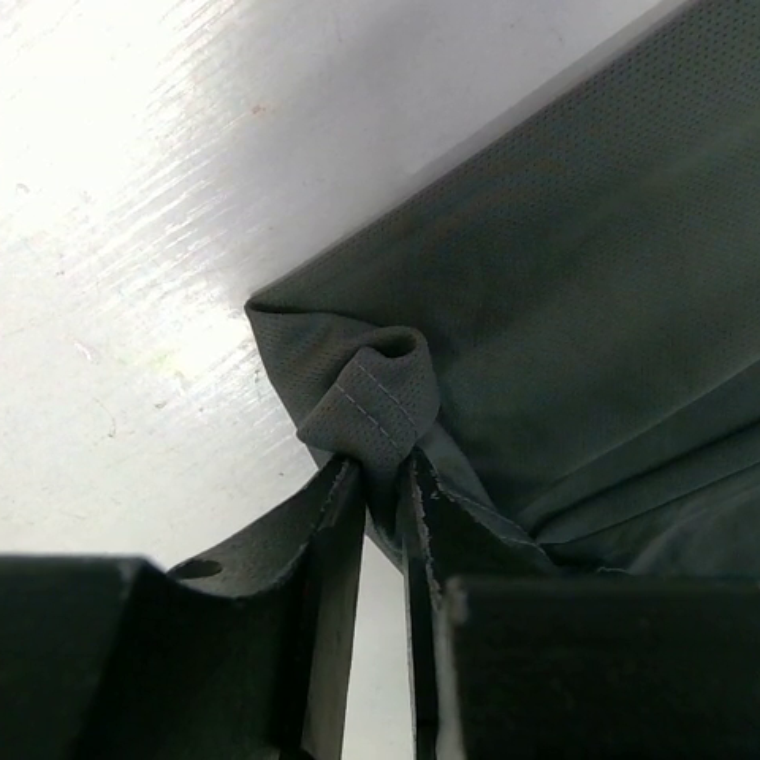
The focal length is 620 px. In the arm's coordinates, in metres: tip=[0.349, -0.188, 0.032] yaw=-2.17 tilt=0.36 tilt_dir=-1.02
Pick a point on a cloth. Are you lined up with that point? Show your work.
Cloth: pixel (637, 325)
Where the gripper would land: (383, 457)
Gap right in the image ≈ 0.068 m
Gap up in the image ≈ 0.022 m
Image right, in the arm's axes = (cos(yaw), sin(yaw)) = (cos(-2.17), sin(-2.17)) = (-0.564, -0.826)
Image up, in the arm's axes = (-sin(yaw), cos(yaw)) = (0.826, -0.564)
Move = gap right × image right + gap up × image up = 0.068 × (-0.564, -0.826) + 0.022 × (0.826, -0.564) = (-0.020, -0.069) m
Goal = tip + move = (0.349, -0.188) + (-0.020, -0.069) = (0.329, -0.257) m
Length of the move = √((-0.020)² + (-0.069)²) = 0.072 m
Lined up (within 0.02 m)? 0.072 ≥ 0.02, so no
